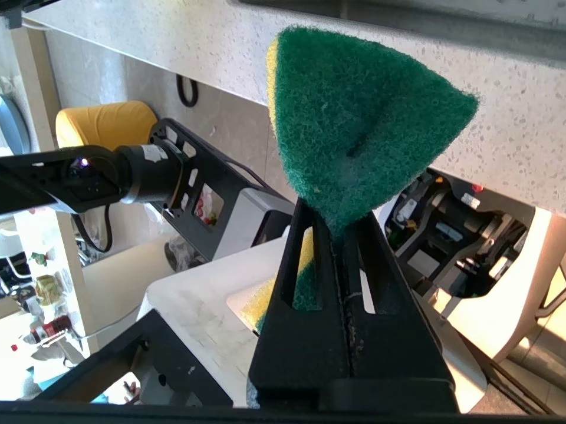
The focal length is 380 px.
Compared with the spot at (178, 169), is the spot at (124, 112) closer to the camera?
Nope.
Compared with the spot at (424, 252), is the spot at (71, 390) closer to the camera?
Yep.
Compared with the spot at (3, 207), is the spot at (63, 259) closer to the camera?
Nope.
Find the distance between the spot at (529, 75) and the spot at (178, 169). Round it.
~47 centimeters.
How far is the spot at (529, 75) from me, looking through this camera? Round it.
~26 centimeters.
